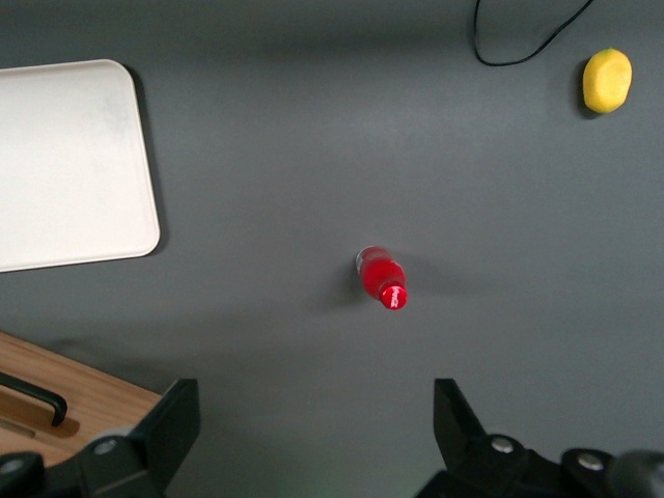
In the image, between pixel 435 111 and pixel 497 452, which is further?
pixel 435 111

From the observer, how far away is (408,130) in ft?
1.887

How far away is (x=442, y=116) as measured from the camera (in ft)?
1.884

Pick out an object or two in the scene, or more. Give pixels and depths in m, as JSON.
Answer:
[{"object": "red bottle", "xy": [381, 279], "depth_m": 0.452}, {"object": "black handle", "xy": [36, 394], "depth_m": 0.475}]

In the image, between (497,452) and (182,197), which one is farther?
(182,197)

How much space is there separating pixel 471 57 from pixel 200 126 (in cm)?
39.5

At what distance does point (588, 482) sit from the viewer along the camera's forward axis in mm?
83

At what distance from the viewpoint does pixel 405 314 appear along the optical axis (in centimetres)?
62.2

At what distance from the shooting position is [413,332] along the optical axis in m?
0.627

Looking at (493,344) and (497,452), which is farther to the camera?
(493,344)

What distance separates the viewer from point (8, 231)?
57.3 cm

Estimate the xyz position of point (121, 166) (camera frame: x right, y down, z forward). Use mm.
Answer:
(-306, -118, 565)

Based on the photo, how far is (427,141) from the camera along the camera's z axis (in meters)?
0.579

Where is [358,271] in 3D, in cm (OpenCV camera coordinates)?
(3.1, 3.1, 57.4)

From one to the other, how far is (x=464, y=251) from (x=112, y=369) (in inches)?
22.58

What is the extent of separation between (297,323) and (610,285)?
0.500 metres

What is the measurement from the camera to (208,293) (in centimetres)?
60.2

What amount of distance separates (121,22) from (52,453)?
0.545 meters
